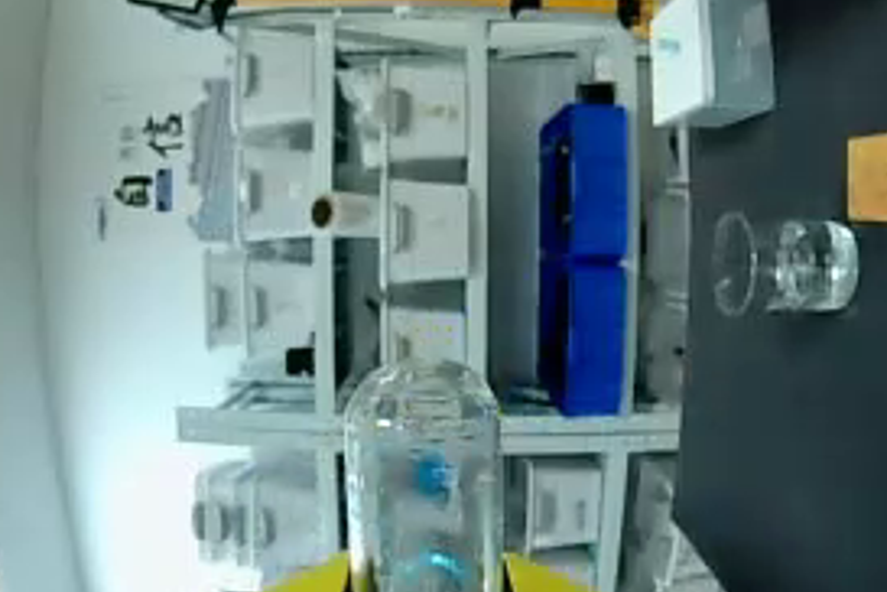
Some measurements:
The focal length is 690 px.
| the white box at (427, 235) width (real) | 21 cm |
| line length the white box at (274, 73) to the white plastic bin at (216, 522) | 136 cm |
